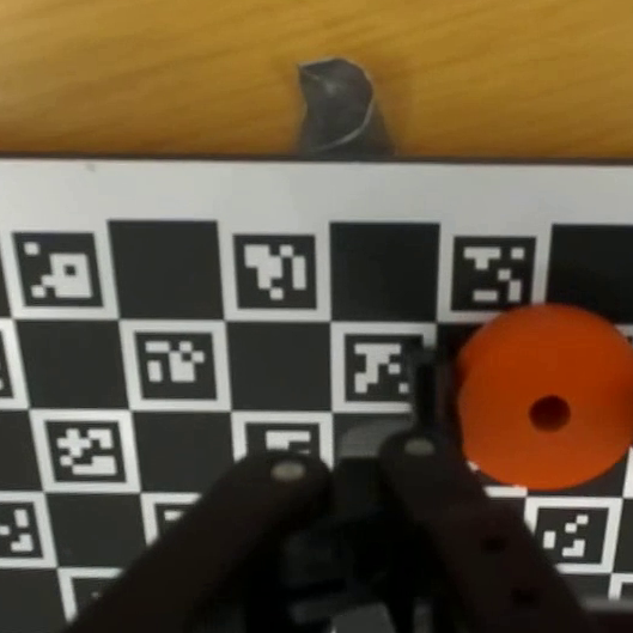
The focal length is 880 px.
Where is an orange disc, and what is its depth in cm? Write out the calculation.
Location: (553, 384)
Opposite edges: (549, 304), (553, 488)
Apparent span = sqrt((553 - 549)^2 + (488 - 304)^2) = 184 px
Physical span ≈ 3.3 cm
Depth = focal length * physical span / apparent span = 880 * 3.3 / 184 = 15.8 cm
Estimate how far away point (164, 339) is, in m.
0.17
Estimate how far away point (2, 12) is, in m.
0.16
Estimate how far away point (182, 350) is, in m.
0.17
